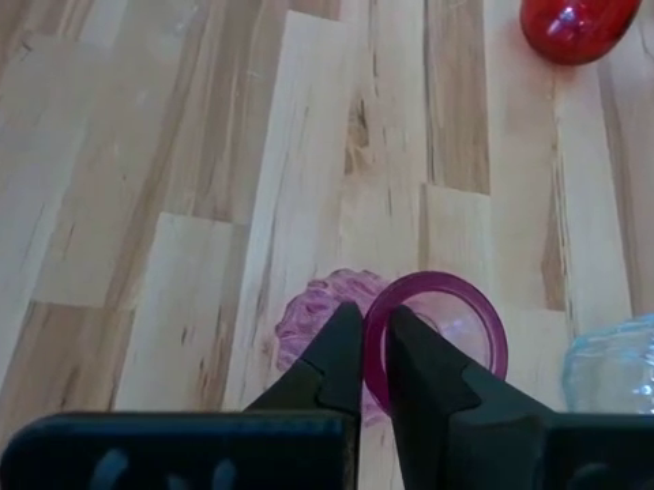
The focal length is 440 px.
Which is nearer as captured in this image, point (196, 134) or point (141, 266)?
point (141, 266)

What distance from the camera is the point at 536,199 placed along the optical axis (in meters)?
0.262

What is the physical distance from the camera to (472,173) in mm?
258

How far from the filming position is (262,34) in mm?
260

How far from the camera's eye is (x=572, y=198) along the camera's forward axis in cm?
26.8

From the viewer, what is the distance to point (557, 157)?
0.905ft

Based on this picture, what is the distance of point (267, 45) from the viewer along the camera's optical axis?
258 mm

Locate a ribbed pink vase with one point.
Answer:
(326,305)

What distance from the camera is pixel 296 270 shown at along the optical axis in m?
0.219

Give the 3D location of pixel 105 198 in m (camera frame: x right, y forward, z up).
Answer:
(-0.105, 0.212, 0.022)

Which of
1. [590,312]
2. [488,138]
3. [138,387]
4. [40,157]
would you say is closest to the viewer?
[138,387]

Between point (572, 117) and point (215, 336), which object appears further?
point (572, 117)

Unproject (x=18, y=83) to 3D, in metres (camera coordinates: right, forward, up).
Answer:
(-0.153, 0.221, 0.080)

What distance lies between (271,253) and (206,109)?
8.7 centimetres

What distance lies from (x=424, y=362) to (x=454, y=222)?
7.24 inches

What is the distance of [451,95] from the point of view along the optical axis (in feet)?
0.899

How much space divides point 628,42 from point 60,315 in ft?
1.351

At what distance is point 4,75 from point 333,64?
0.171 metres
